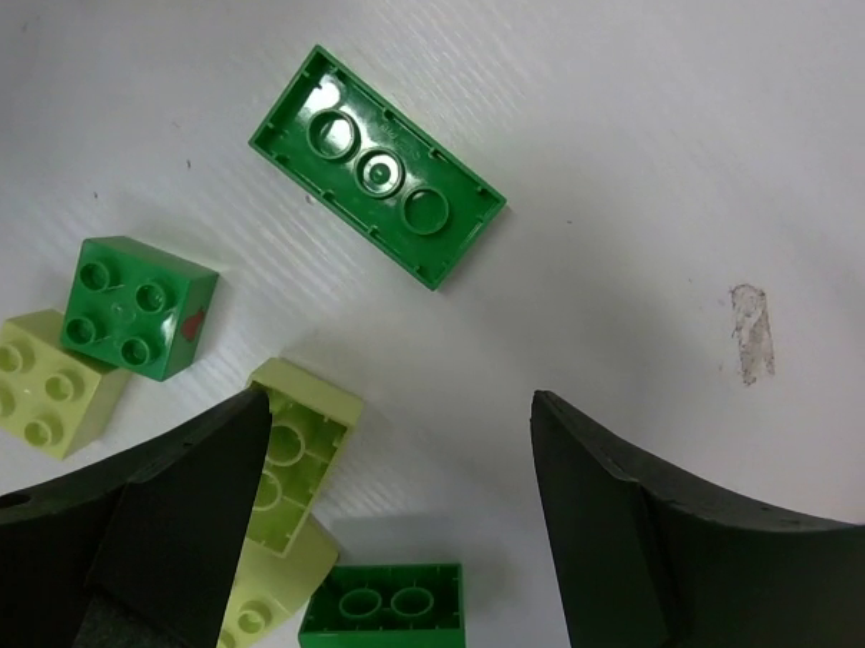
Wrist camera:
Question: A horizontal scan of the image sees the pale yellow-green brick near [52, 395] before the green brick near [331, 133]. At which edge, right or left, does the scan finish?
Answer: right

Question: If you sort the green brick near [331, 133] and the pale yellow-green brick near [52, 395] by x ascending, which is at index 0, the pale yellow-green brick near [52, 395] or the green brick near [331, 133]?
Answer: the pale yellow-green brick

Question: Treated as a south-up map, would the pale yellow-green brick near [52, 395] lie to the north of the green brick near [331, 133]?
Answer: yes

